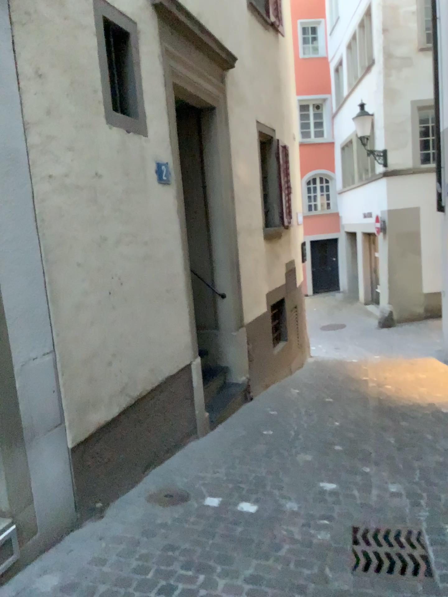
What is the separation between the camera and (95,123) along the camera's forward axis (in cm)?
302

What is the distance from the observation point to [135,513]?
2.88m

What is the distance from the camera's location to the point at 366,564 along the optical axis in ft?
7.82

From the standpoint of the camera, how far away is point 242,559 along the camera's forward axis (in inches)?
95.4

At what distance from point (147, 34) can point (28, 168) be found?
1920 mm

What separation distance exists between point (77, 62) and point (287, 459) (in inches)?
120

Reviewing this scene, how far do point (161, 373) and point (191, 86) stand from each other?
8.64ft

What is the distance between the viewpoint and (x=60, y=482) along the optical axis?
8.40 ft

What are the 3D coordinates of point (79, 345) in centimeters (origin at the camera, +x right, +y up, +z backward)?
(-80, -30, -275)

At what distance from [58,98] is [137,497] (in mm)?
2399

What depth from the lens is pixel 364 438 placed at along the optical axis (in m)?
4.22

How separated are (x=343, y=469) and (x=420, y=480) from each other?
516 mm

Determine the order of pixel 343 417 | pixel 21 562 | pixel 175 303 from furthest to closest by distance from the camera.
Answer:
pixel 343 417
pixel 175 303
pixel 21 562

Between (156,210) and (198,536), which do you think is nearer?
(198,536)

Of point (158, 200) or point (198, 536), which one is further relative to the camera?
point (158, 200)

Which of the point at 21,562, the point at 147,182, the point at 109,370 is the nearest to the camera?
the point at 21,562

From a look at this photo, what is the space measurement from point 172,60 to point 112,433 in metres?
3.00

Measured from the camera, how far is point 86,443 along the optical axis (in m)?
2.79

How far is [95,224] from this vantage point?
2941 mm

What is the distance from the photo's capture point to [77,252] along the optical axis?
9.05 feet

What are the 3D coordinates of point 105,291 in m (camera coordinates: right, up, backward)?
(-0.72, 0.00, -3.00)

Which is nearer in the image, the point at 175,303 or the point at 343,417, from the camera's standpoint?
the point at 175,303

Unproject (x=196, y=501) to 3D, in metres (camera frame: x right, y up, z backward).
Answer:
(-0.17, -1.29, -3.05)
